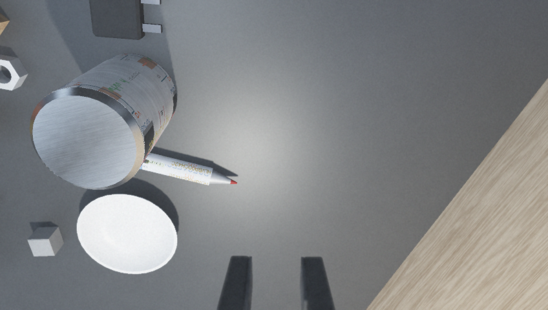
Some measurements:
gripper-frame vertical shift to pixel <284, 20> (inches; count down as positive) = -1.0
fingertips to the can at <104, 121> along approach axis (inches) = 6.0
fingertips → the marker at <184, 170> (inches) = 11.1
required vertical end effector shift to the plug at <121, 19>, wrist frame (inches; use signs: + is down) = -1.2
